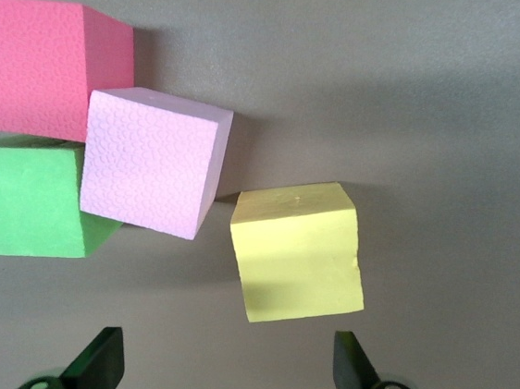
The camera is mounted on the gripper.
Can you tell which is nearer the fingertips, the green cube or the pink block at x=36, y=56?
A: the green cube
B: the pink block
-> A
Would moving the gripper 0.03 m in its pointing direction leave it still before the yellow block at x=295, y=233?
A: No
B: Yes
-> A
What lateral offset separates the yellow block at x=295, y=233 from the gripper's fingertips?
A: 0.032 m to the right
B: 0.032 m to the left
-> A
Find the gripper-frame vertical offset from the pointing axis to the yellow block at x=295, y=233.
A: 0.051 m up
B: 0.051 m down
-> A
